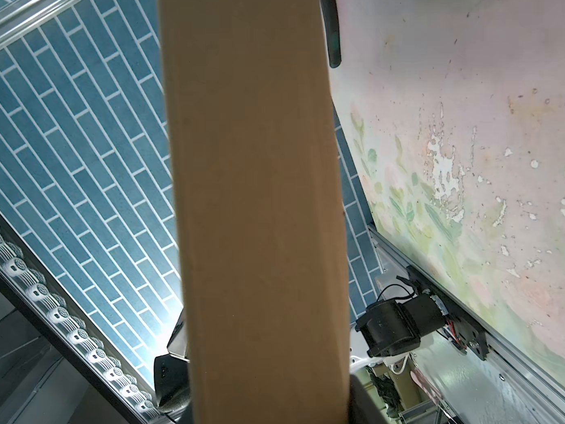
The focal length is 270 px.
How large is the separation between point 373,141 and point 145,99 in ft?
1.669

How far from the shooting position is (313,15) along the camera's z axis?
0.072 m

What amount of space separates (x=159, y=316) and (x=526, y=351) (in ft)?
2.638

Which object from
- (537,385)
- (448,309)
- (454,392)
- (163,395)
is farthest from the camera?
(454,392)

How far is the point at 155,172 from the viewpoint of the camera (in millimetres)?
681

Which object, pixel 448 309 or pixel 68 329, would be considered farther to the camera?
pixel 68 329

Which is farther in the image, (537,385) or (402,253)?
(402,253)

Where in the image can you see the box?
[261,229]

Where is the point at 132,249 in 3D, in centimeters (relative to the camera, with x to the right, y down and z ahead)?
(-39.9, 9.7, 72.0)

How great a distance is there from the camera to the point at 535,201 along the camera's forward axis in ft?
0.774

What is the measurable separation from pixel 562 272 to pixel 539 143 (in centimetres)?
11.0

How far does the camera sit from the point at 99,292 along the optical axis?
0.739 meters

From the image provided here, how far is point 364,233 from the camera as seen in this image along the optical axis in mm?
795

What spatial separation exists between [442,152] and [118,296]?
821 millimetres

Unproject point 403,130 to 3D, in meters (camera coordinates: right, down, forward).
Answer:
(0.167, -0.103, 0.394)

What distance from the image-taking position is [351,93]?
511 millimetres

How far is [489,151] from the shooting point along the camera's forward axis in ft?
0.860

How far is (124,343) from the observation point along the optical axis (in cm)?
78.7
